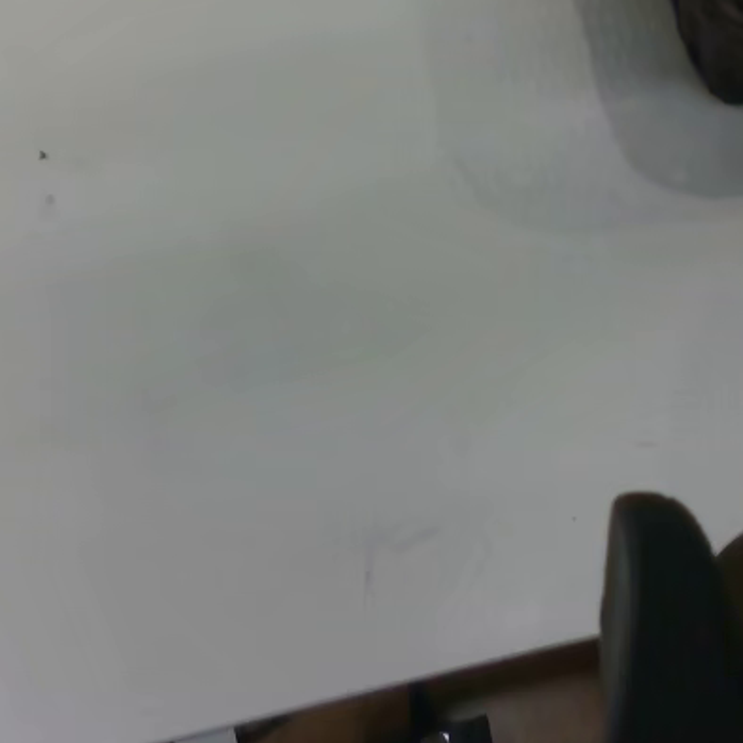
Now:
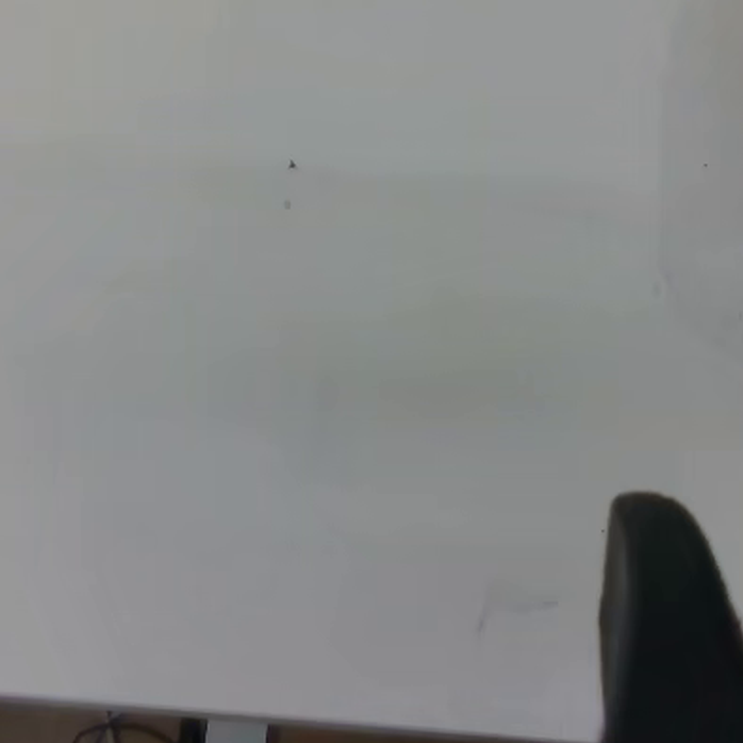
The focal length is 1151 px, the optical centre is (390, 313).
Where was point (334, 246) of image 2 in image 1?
[112, 227]
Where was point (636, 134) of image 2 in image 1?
[391, 21]
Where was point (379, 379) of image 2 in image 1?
[199, 355]
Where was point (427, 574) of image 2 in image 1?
[301, 538]
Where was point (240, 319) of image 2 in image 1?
[34, 334]
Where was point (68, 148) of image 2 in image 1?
out of view
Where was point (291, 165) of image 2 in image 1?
[40, 155]
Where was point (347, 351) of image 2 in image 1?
[158, 335]
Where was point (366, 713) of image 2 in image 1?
[278, 695]
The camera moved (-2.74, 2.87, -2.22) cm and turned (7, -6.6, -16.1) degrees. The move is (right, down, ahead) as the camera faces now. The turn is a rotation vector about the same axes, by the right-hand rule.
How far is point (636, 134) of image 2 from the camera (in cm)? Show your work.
In image 1: (391, 21)
Lens distortion: small
Without the rotation = (391, 21) rotated by (-7, 6.6, 16.1) degrees = (582, 193)
Shift in y = 193 - 134 = 59 px
Pixels from centre = 193 - 313 = -120 px
Depth = (focal length × move down - pixels from centre × move ahead) / shift = (1151 × 2.87 - (-120) × (-2.22)) / 59 = (3303.37 - 266.4) / 59 = 3036.97 / 59 = 51.5 cm
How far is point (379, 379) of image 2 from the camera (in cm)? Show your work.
In image 1: (199, 355)
Lens distortion: small
Without the rotation = (199, 355) rotated by (-7, 6.6, 16.1) degrees = (307, 458)
Shift in y = 458 - 379 = 79 px
Pixels from centre = 458 - 313 = 145 px
Depth = (focal length × move down - pixels from centre × move ahead) / shift = (1151 × 2.87 - 145 × (-2.22)) / 79 = (3303.37 - (-321.9)) / 79 = 3625.27 / 79 = 45.9 cm
